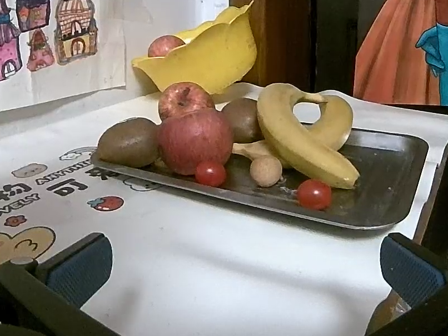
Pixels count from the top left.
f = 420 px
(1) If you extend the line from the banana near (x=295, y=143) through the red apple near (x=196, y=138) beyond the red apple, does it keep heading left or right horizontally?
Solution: left
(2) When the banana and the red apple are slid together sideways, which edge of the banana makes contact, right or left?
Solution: left
